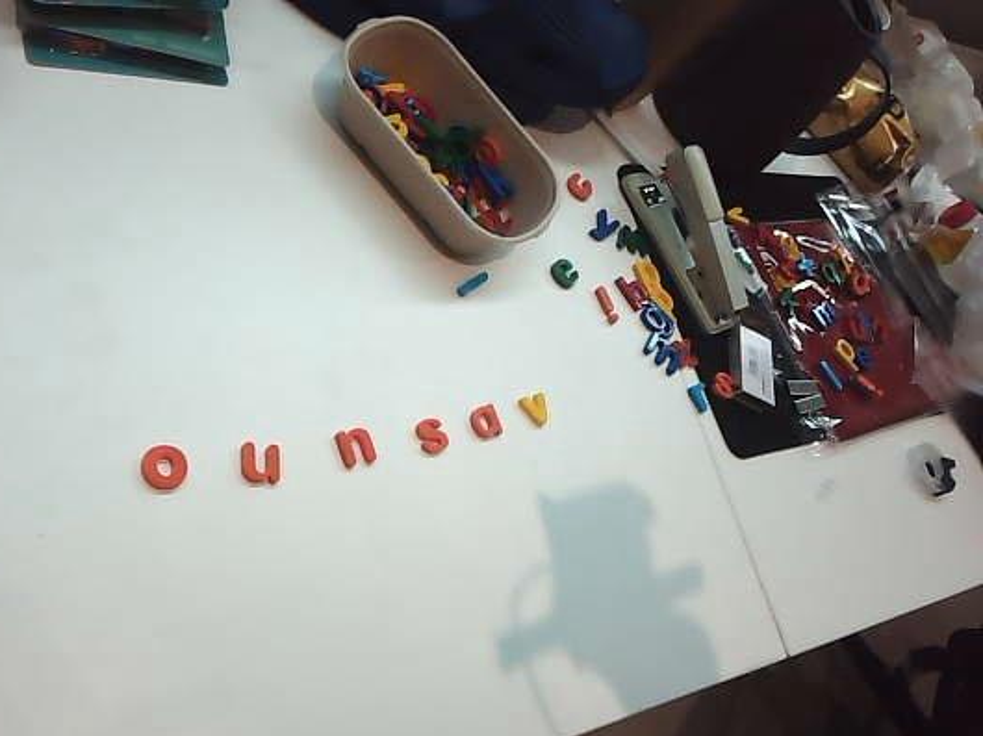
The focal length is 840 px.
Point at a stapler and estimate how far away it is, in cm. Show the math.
Position in the image: (683, 223)
Opposite edges: (668, 188), (717, 332)
Apparent span = sqrt((717 - 668)**2 + (332 - 188)**2) = 152 px
True span ~ 13.4 cm
Distance from the camera = focal length * true span / apparent span = 840 * 13.4 / 152 = 74.1 cm
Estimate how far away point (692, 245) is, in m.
0.729
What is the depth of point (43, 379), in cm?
45.3
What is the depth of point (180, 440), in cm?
47.8
